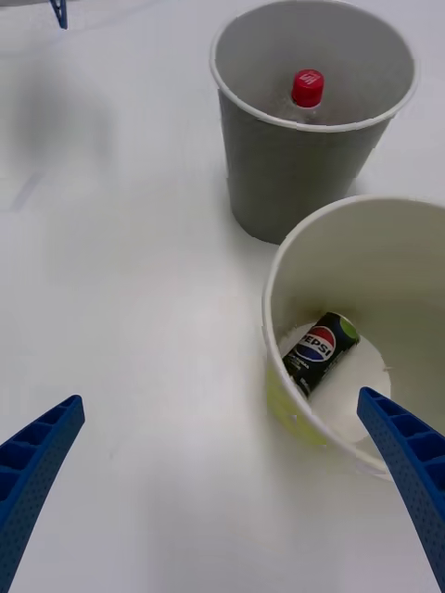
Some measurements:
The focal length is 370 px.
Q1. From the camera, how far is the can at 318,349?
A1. 16.5 in

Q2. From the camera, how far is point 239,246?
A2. 20.7 in

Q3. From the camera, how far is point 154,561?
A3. 14.5 in

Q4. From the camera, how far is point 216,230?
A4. 21.1 in

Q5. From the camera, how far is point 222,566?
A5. 14.5 in

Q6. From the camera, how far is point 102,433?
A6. 16.5 in

